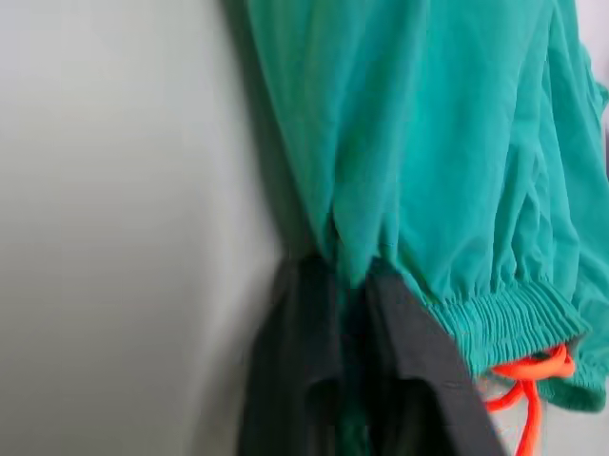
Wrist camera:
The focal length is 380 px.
Query: Which is the more distant of the spot at (239,306) and the spot at (516,333)?
Result: The spot at (516,333)
Query: Roughly how far is the spot at (195,415) from the spot at (516,333) in the actual scene, in centimetres? Roughly is fine.
Result: 9 centimetres
Query: how far away is the spot at (358,158) from the camera in this shot
Measure in centimetres. Roughly is fine.
Result: 8 centimetres
Query: what is distance of the spot at (195,415) to the camera
Measure in centimetres. Roughly is fine.
Result: 7 centimetres
Query: Any idea how far the spot at (376,90) is from the spot at (196,336), in centimetres? Roughly is fine.
Result: 6 centimetres
Query: Please give distance of the spot at (358,158) from the spot at (198,102). Measure in centimetres. Roughly is fine.
Result: 3 centimetres
